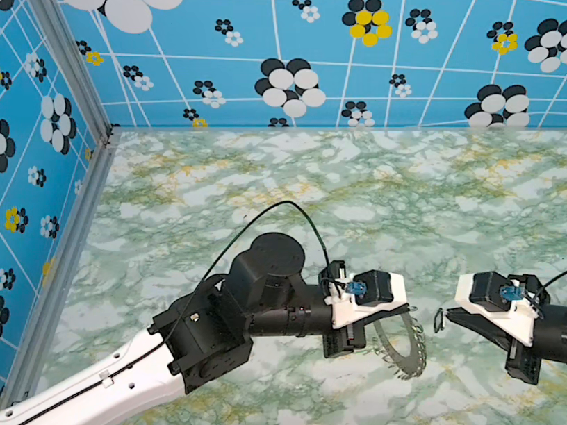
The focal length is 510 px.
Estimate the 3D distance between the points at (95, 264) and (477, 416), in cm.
74.4
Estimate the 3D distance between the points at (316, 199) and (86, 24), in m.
0.593
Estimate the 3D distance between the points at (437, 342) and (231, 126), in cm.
68.9
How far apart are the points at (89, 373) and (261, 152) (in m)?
0.761
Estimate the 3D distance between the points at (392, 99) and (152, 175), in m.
0.578
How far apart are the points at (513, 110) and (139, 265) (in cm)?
91.1
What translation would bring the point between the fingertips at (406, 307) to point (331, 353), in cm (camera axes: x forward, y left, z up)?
-4.2, 9.2, -4.0
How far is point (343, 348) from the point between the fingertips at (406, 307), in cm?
11.2
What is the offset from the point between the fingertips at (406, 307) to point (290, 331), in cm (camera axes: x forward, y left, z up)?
-6.4, 13.8, -0.9
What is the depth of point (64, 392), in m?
0.451
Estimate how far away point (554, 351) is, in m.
0.506
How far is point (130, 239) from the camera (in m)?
1.038
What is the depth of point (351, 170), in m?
1.149
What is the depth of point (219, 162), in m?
1.166
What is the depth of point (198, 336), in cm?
50.3
